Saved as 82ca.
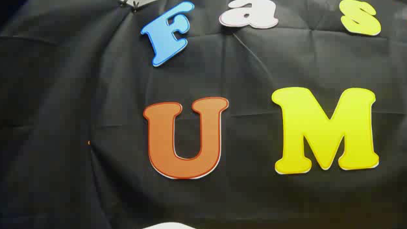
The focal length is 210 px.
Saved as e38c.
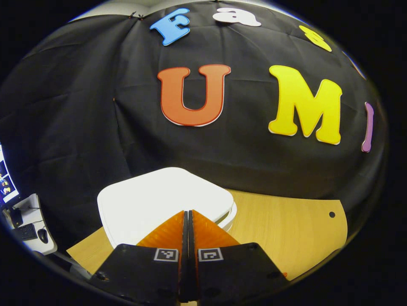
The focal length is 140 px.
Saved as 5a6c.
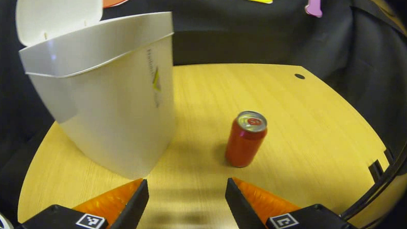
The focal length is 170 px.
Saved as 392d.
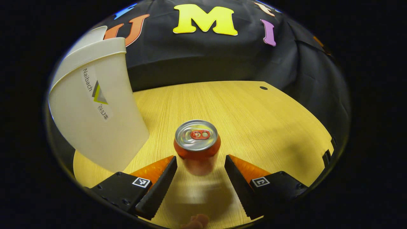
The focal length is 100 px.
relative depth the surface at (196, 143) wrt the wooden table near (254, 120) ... -7.2 inches
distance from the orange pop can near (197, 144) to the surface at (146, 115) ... 11.3 inches
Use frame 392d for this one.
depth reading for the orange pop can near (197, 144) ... 4.2 inches
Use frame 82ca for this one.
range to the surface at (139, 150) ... 27.6 inches
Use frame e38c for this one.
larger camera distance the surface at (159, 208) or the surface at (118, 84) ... the surface at (118, 84)
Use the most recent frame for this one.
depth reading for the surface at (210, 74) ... 20.1 inches
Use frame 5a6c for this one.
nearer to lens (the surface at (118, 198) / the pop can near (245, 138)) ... the surface at (118, 198)
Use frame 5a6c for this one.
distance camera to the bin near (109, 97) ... 5.8 inches
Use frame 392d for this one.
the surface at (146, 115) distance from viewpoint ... 12.4 inches
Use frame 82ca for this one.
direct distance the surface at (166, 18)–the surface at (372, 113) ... 36.9 inches
